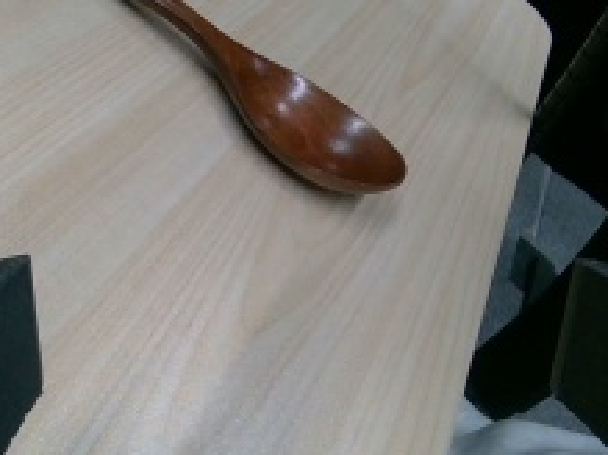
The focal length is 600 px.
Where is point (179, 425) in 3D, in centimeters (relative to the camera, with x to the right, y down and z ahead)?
(-2.9, 4.7, 13.8)

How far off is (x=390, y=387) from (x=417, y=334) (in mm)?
25

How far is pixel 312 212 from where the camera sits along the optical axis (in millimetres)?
202

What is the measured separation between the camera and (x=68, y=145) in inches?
6.35

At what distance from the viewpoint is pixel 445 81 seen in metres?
0.308

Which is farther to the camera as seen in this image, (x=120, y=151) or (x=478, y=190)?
(x=478, y=190)

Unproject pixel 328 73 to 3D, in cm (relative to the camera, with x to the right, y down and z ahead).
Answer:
(1.0, -6.3, 25.2)

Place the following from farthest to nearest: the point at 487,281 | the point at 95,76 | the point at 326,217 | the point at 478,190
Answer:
1. the point at 478,190
2. the point at 487,281
3. the point at 326,217
4. the point at 95,76

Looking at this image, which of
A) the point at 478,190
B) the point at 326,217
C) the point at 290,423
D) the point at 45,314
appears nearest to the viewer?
the point at 45,314

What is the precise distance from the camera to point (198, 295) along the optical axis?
6.32 inches

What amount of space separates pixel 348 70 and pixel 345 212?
7.9 centimetres

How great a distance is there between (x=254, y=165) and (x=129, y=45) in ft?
0.187

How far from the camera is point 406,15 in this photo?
0.321m

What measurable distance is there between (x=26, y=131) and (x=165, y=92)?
0.165 ft

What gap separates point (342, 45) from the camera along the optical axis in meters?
0.269

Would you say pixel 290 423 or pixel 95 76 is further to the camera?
pixel 95 76

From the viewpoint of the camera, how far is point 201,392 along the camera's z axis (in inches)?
5.74

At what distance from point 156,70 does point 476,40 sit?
221 mm

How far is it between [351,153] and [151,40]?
78mm

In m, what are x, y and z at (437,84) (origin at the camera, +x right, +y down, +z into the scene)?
(0.064, -0.069, 0.301)

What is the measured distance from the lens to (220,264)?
17.0 cm

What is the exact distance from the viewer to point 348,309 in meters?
0.189

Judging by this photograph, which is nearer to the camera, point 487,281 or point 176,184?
point 176,184
